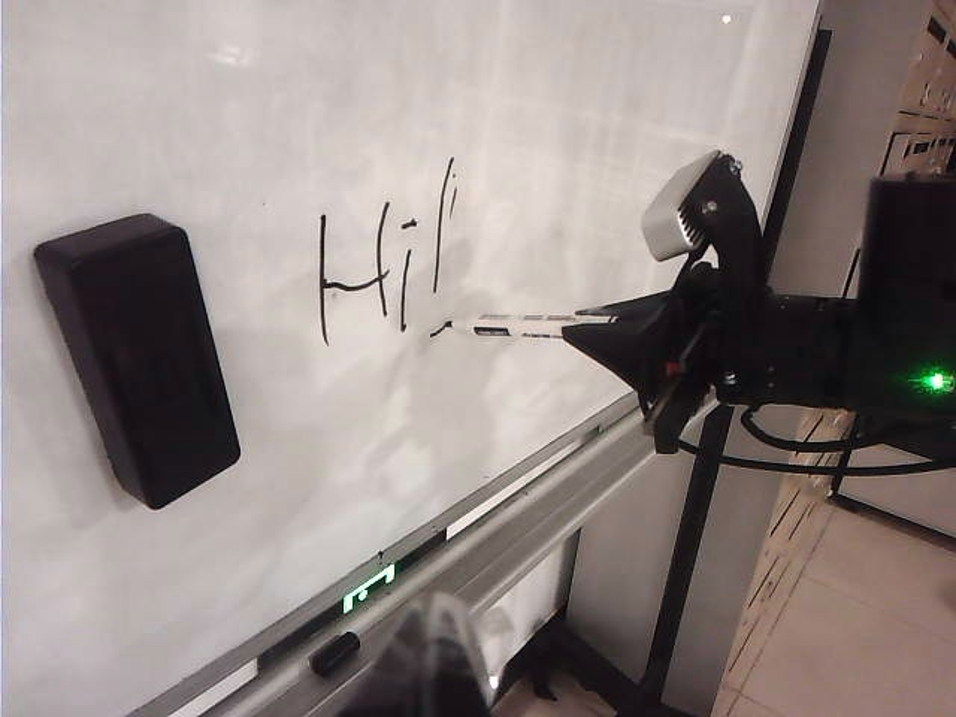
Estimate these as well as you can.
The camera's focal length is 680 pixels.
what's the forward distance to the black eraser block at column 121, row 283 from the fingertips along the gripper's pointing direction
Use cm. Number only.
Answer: 17.7
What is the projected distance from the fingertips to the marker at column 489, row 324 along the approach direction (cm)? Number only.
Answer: 34.8
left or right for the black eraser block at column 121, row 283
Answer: left
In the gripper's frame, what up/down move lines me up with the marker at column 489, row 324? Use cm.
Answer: 12.2 down
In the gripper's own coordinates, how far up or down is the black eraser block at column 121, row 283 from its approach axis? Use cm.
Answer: 2.1 down
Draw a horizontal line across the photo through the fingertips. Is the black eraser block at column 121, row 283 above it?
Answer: yes
